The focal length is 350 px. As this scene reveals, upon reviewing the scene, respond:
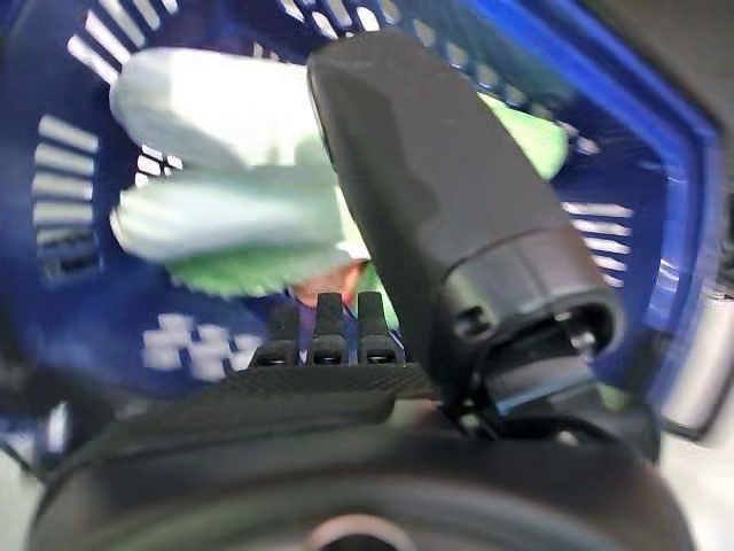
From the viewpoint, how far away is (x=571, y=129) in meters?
0.269

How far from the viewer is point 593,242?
0.318m

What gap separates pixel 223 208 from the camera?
0.266m

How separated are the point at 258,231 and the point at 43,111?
14.3 centimetres

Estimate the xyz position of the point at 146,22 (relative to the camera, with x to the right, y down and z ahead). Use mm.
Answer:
(-136, -155, 214)

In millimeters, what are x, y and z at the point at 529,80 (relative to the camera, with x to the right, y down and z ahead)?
(115, -131, 240)

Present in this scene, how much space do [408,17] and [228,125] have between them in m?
0.137

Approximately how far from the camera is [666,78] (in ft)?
0.746

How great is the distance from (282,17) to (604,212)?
0.314m

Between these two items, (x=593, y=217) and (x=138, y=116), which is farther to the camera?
(x=593, y=217)

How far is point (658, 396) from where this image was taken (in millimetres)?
262

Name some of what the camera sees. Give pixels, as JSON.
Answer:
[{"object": "cabbage", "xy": [218, 218]}]

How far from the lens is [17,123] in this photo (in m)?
0.167

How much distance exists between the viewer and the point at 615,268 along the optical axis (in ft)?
0.989

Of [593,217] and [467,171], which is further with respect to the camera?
[593,217]

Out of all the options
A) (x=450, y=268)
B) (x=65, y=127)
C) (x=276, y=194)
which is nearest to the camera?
(x=450, y=268)

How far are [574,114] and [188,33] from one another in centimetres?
28.7

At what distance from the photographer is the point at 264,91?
22.4 cm
